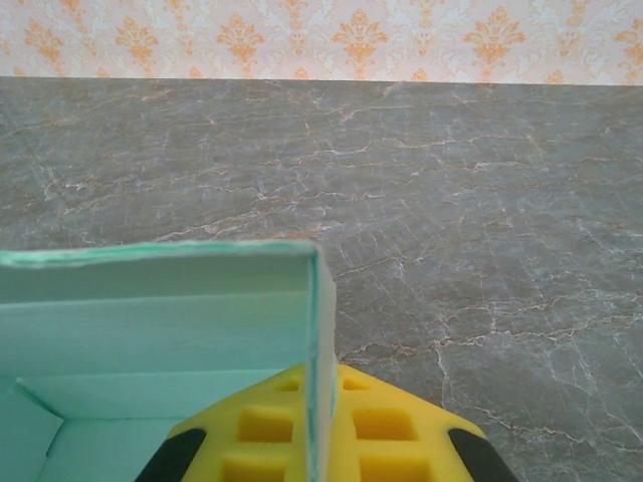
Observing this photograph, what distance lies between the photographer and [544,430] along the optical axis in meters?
0.175

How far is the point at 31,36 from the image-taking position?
0.521m

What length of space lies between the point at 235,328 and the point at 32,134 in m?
0.452

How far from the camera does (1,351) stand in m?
0.121

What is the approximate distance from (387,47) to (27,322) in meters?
0.434

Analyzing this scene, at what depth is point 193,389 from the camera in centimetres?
14.2

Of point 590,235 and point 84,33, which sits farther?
point 84,33

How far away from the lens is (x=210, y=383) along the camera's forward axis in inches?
5.42

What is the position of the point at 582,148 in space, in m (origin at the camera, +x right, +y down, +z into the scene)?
(0.212, -0.074, 0.322)

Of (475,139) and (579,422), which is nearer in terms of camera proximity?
(579,422)

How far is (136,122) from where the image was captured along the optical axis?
0.417m

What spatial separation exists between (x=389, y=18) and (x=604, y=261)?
1.055 feet

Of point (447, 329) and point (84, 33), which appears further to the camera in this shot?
point (84, 33)

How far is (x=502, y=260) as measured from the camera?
24.5 cm

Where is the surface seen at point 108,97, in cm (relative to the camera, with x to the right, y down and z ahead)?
(-26.0, -16.7, 46.6)

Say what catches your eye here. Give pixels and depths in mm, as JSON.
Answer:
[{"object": "box", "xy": [152, 321], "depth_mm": 98}]

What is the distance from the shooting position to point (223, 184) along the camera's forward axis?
32.5 centimetres

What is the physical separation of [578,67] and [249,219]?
381 mm
